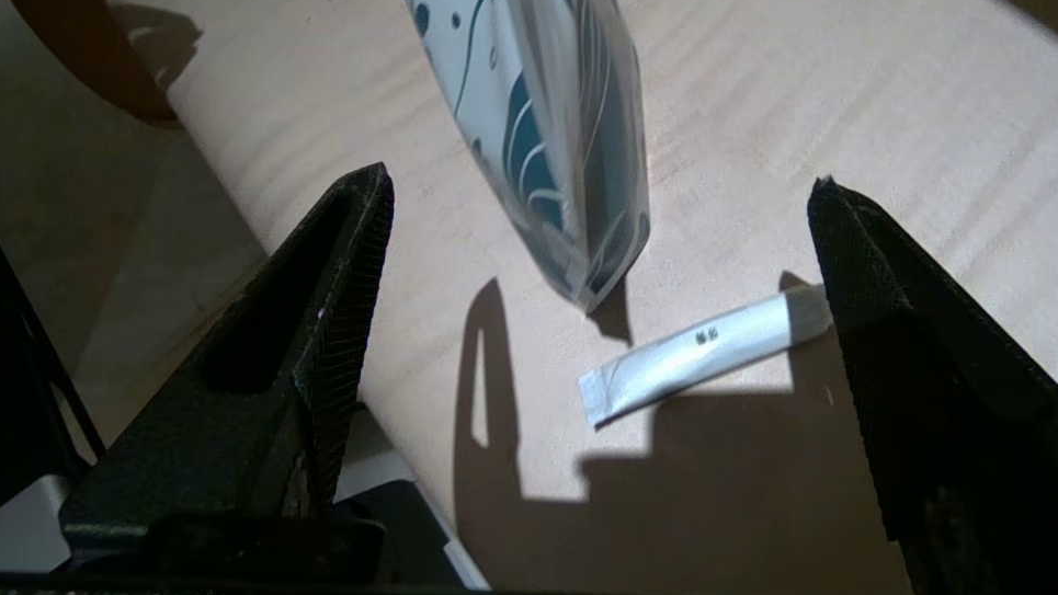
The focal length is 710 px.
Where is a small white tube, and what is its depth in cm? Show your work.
Position in the image: (776, 323)
Edges: (694, 325), (714, 376)
Size in pixels = sqrt((714 - 694)^2 + (376 - 325)^2) = 55 px
Real size: about 1.3 cm
Distance from the camera = focal length * real size / size in pixels = 710 * 1.3 / 55 = 16.8 cm
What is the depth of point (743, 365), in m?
0.174
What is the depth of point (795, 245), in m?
0.184
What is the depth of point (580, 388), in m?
0.181
